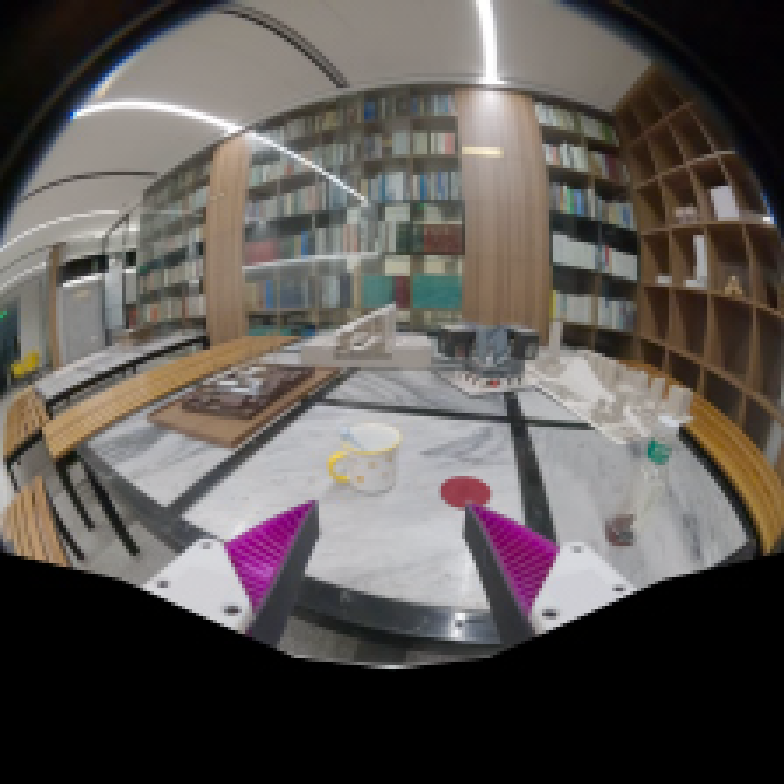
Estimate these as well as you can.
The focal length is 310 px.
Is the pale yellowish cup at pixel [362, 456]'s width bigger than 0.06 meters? Yes.
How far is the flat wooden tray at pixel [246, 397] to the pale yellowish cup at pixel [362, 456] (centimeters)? Approximately 47.0 centimeters.
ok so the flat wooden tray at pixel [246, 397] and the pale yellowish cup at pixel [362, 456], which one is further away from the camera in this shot The flat wooden tray.
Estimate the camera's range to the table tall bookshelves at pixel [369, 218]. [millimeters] Approximately 2387 millimeters.
